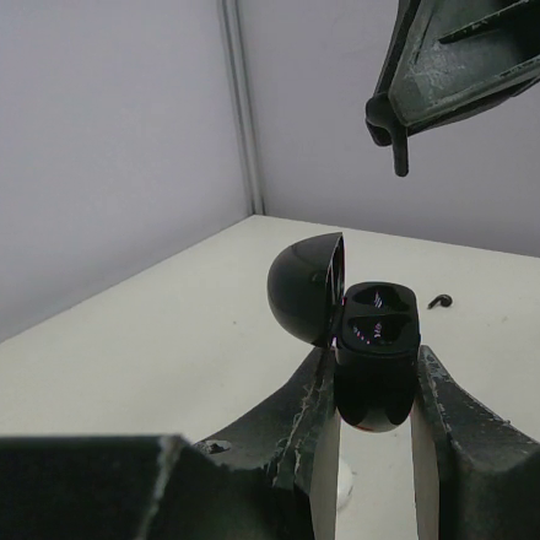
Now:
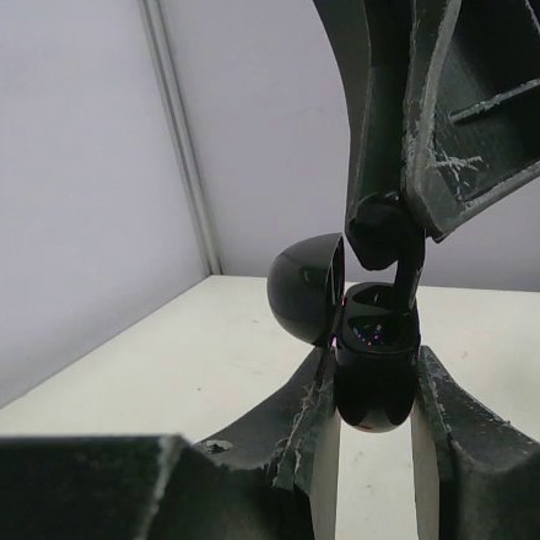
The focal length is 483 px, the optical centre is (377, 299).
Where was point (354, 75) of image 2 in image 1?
moved
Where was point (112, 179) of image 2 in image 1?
[164, 104]
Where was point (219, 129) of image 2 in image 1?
[274, 62]
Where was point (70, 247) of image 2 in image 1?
[118, 169]
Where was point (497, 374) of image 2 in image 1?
[538, 342]
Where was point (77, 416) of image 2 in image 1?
[115, 335]
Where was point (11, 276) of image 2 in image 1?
[61, 192]
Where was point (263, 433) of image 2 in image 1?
on the gripper
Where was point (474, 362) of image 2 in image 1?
[515, 327]
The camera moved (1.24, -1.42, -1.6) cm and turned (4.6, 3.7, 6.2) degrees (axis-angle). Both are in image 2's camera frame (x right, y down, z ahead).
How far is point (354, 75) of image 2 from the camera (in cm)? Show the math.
Same point in image 1: it moved, so can't triangulate
Depth by eye ≈ 15.1 cm
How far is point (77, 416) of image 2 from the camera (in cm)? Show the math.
Same point in image 1: (115, 335)
Lens distortion: small
Without the rotation = (115, 335) rotated by (-4.6, -3.7, -6.2) degrees = (78, 408)
Disparity in y = 408 − 416 = -8 px, too small to triangulate
Depth by eye ≈ 55.9 cm
